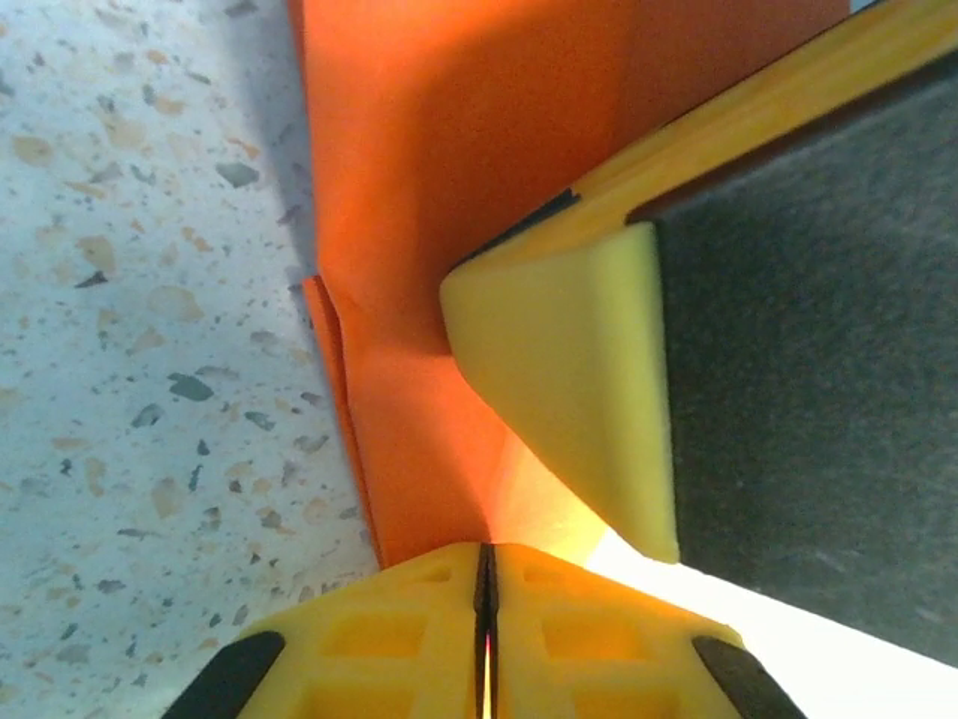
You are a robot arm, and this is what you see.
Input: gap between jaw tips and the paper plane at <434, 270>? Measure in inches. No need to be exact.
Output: Approx. 2 in.
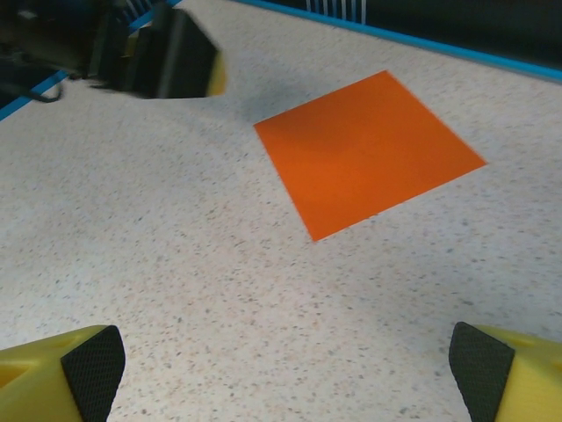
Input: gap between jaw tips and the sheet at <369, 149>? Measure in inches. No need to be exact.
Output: Approx. 13 in.
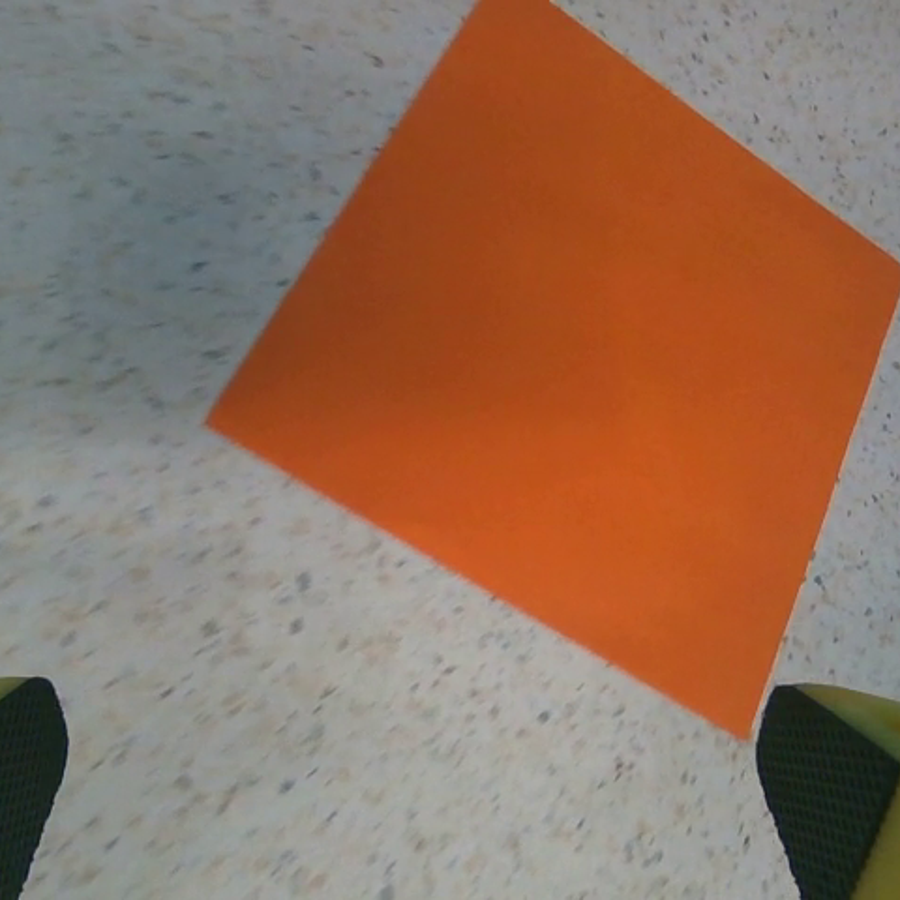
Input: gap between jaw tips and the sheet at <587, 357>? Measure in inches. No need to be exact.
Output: Approx. 6 in.
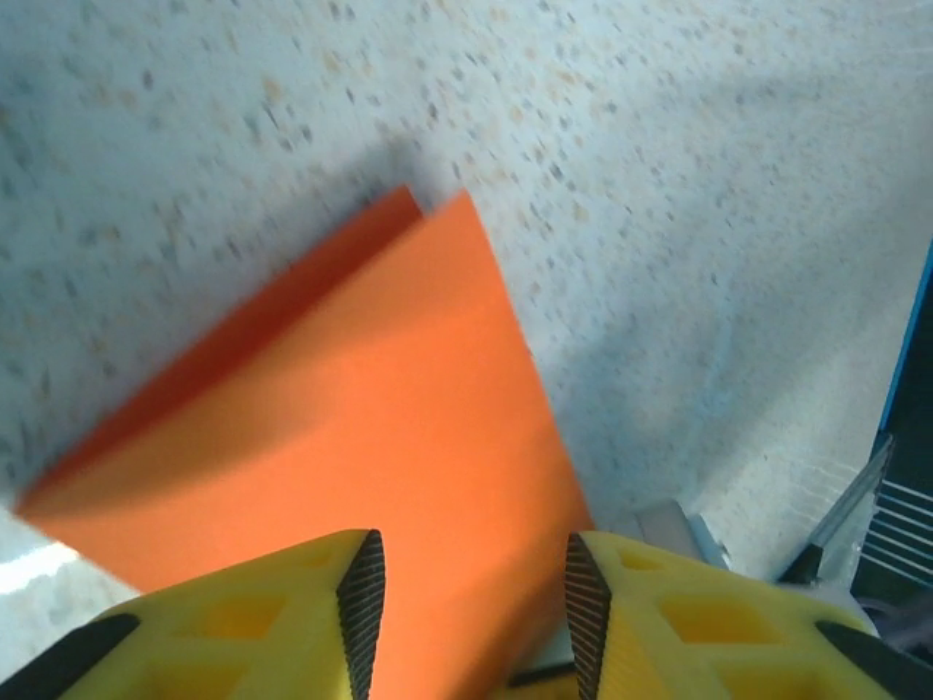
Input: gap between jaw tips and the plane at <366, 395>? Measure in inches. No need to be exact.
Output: Approx. 2 in.
